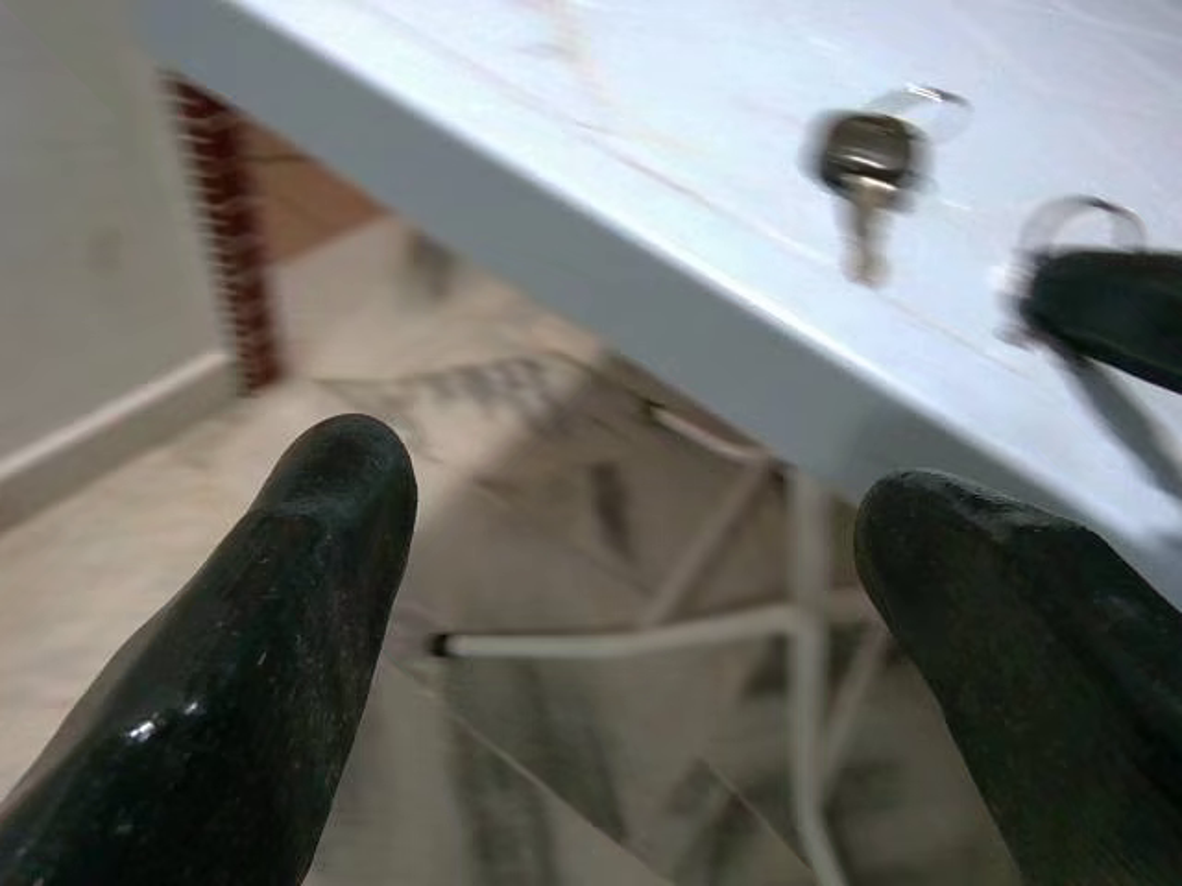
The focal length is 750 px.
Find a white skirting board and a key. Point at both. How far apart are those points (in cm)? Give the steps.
White skirting board: pixel (50, 469), depth ≈ 84.2 cm
Key: pixel (872, 152), depth ≈ 23.9 cm
Gap in the image plane ≈ 71.2 cm
Depth gap = 84.2 − 23.9 = 60.3 cm
Total distance = √(gap in the image plane² + depth gap²) = √(71.2² + 60.3²) = 93.3 cm
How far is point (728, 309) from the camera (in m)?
0.201
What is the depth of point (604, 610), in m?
0.911
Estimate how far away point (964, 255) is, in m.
0.235
